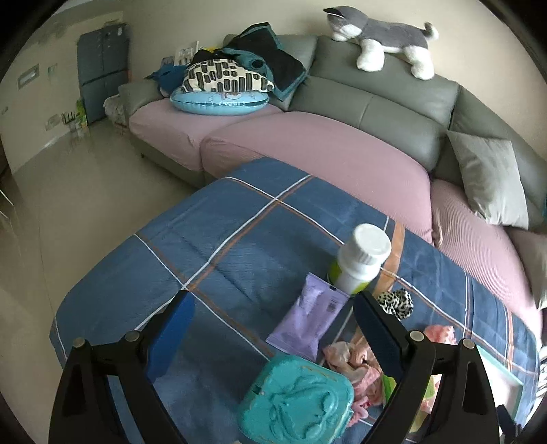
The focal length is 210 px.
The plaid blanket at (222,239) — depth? about 30.0 cm
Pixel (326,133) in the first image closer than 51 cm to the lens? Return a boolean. false
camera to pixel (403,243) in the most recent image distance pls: about 33.8 cm
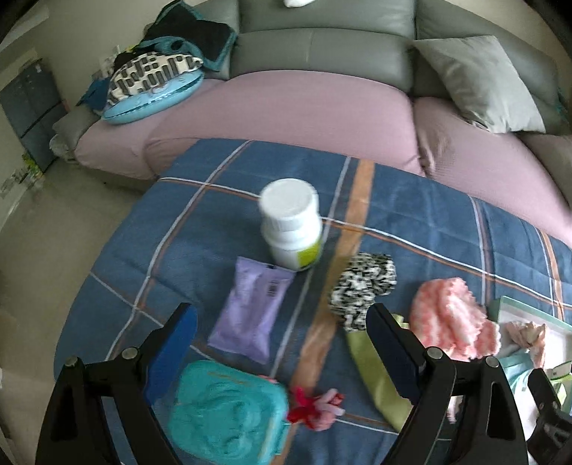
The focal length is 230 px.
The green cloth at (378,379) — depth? about 16.8 cm
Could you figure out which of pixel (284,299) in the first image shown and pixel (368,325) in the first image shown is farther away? pixel (284,299) in the first image shown
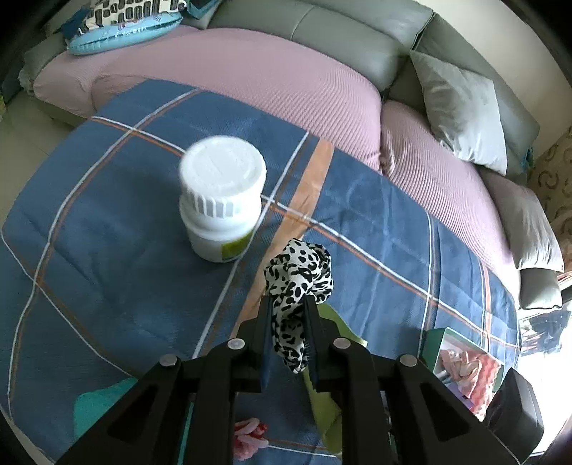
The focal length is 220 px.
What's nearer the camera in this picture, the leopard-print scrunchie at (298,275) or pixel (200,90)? the leopard-print scrunchie at (298,275)
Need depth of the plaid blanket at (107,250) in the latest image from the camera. about 15.1 cm
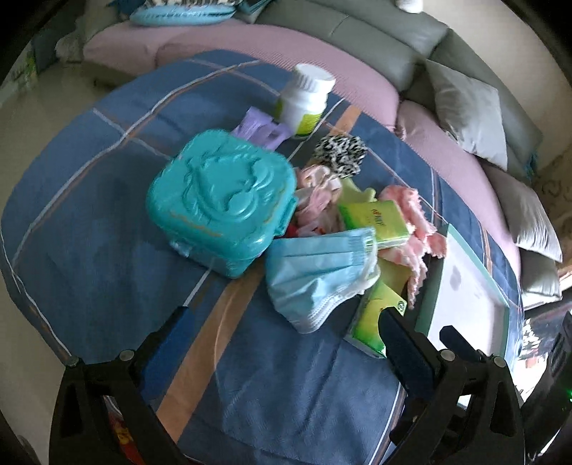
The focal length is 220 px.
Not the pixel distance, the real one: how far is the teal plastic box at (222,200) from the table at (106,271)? about 12.9 cm
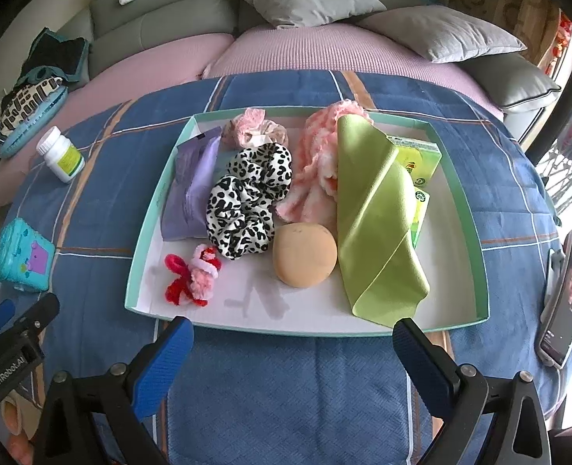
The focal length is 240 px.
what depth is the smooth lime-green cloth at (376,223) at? about 16.4 cm
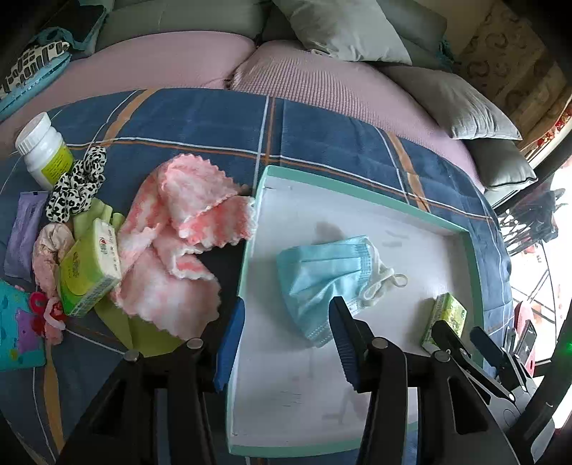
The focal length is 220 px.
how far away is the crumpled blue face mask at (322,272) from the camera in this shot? about 15.8 cm
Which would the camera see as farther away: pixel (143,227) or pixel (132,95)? pixel (132,95)
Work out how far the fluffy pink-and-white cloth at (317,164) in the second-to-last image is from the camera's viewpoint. about 18.8 cm
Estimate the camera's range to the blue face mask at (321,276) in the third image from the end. about 15.7 cm
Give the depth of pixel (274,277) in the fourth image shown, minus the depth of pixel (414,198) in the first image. -32.4 cm
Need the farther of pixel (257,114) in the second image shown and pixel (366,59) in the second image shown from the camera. pixel (366,59) in the second image shown
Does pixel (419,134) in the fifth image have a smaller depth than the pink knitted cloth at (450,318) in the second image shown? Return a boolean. false
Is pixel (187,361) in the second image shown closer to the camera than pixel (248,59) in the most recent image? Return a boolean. true
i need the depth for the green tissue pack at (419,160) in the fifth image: about 18.6 cm
